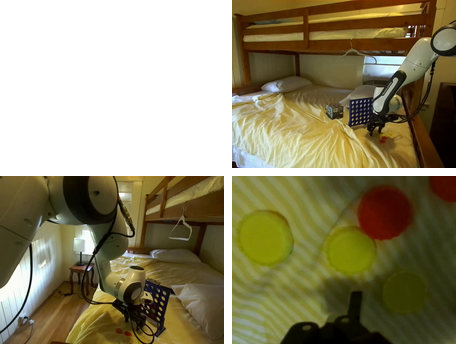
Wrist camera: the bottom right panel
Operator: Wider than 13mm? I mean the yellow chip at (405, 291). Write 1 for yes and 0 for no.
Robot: 1
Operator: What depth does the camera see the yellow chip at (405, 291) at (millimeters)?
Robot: The camera is 158mm from the yellow chip at (405, 291).
